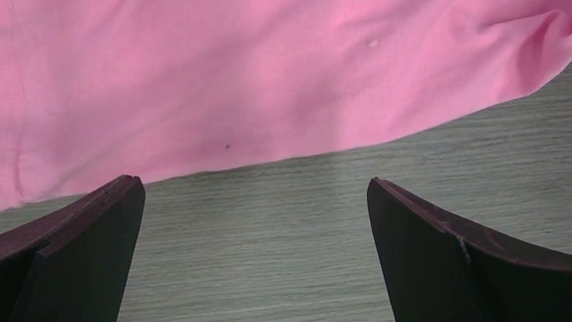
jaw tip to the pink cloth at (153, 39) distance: 11cm
